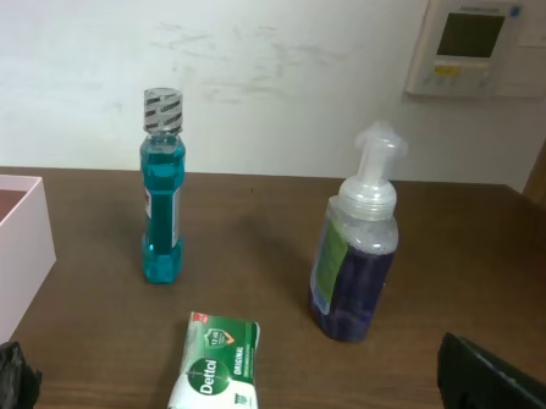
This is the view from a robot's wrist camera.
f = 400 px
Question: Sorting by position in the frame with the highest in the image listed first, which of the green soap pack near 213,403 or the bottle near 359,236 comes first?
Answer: the bottle

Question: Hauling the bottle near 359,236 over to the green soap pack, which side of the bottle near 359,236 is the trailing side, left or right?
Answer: right

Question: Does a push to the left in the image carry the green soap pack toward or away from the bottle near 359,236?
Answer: away from

